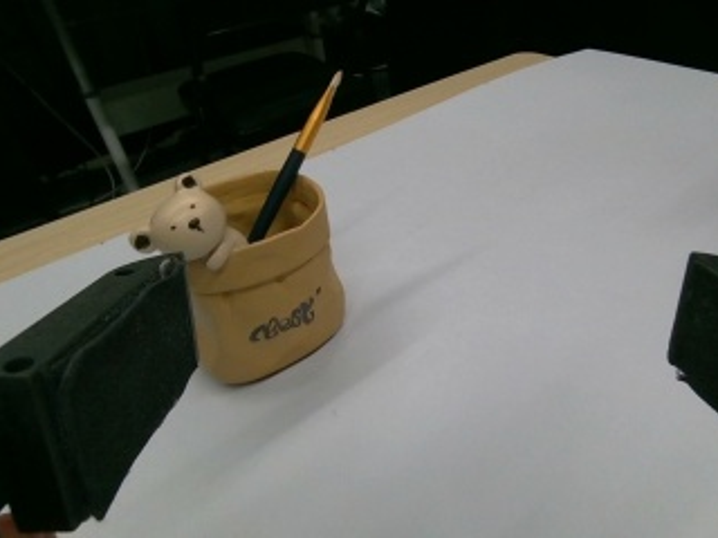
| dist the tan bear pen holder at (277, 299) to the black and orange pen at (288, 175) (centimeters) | 6 |
